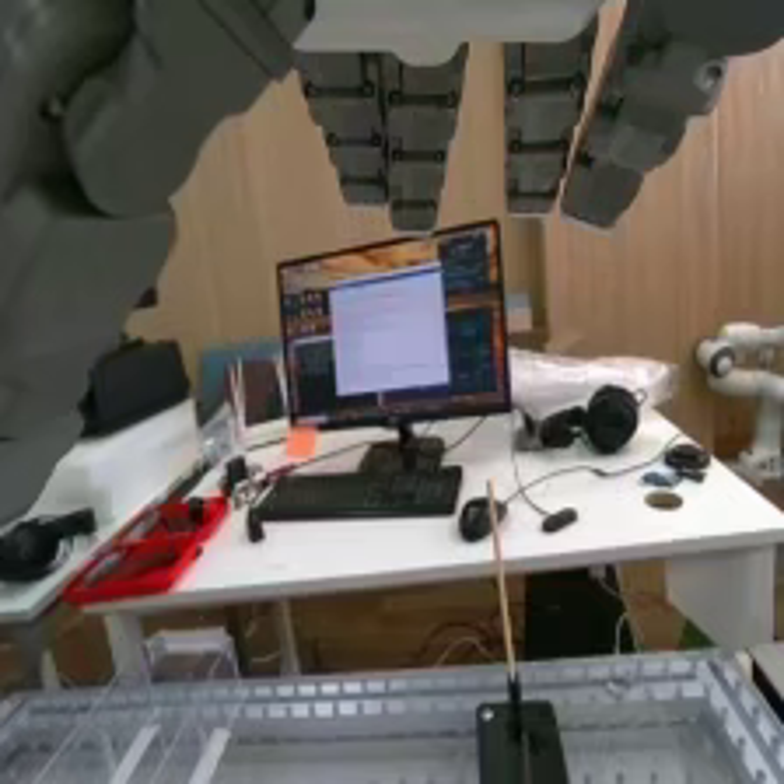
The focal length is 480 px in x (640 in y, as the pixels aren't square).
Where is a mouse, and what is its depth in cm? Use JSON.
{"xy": [474, 519], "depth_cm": 80.9}
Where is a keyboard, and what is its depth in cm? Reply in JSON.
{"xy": [435, 495], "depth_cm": 93.1}
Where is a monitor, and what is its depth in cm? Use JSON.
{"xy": [397, 334], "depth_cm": 108.9}
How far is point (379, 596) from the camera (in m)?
2.025
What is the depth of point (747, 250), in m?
2.371
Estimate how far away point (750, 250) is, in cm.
237.1
